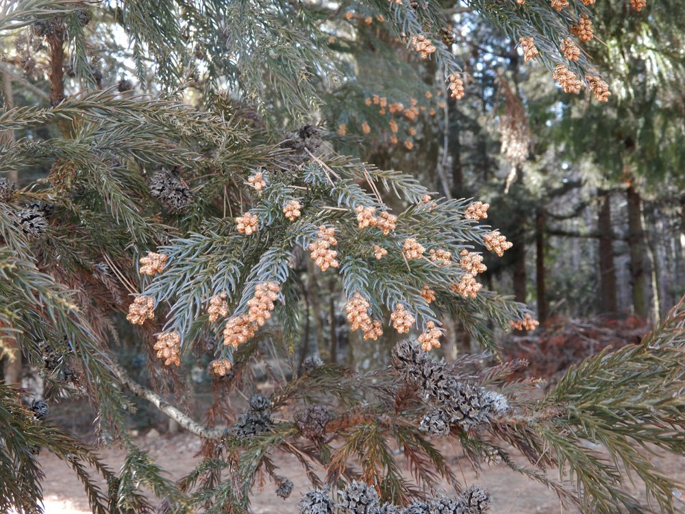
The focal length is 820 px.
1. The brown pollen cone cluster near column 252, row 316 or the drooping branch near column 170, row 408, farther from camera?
the drooping branch
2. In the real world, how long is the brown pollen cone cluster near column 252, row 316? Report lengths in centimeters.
about 3.5 cm
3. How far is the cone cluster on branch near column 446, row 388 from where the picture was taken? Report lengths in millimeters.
about 446 mm
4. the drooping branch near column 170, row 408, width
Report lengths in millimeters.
about 6 mm
